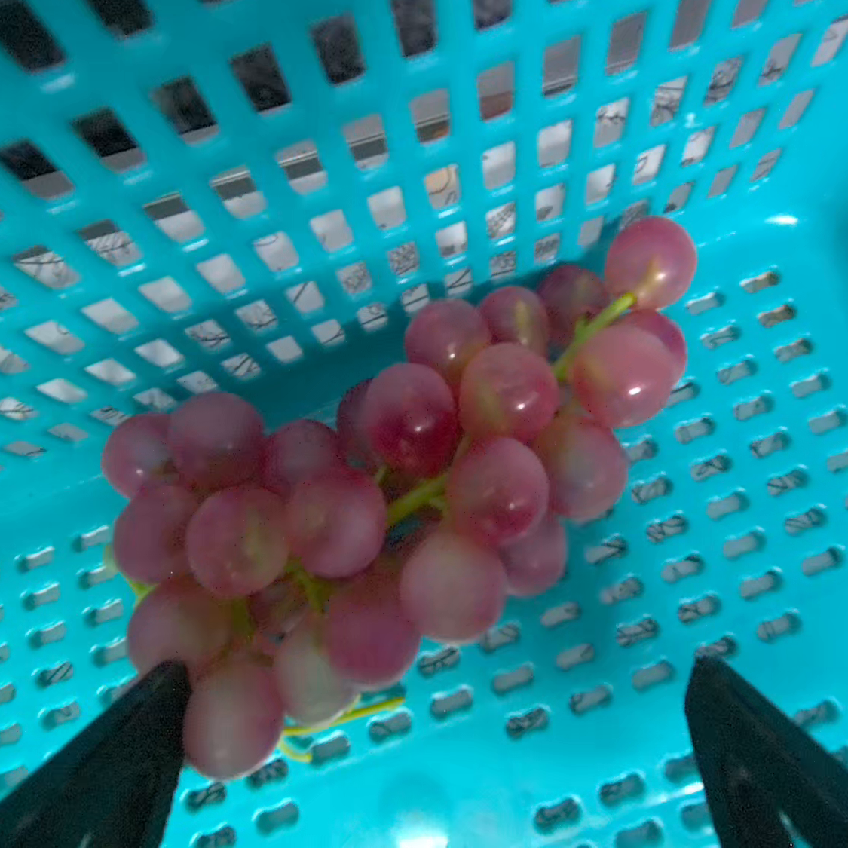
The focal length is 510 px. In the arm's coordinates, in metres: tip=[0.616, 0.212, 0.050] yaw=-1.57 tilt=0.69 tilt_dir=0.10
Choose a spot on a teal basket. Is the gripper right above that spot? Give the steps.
Teal basket: at (87, 183)
Spot straight below the gripper: (444, 654)
Gap right in the picture ≈ -0.050 m
Gap up in the picture ≈ 0.075 m
Picture right, in the arm's axes = (cos(yaw), sin(yaw)) = (cos(-1.57), sin(-1.57)) = (0.001, -1.000)
Picture up, in the arm's axes = (-sin(yaw), cos(yaw)) = (1.000, 0.001)
Move = gap right × picture right + gap up × picture up = -0.050 × (0.001, -1.000) + 0.075 × (1.000, 0.001) = (0.075, 0.050) m
Target = tip + move = (0.616, 0.212) + (0.075, 0.050) = (0.691, 0.262) m
Distance to move = √(0.075² + 0.050²) = 0.090 m
Lined up (within 0.02 m)? 0.090 ≥ 0.02, so no
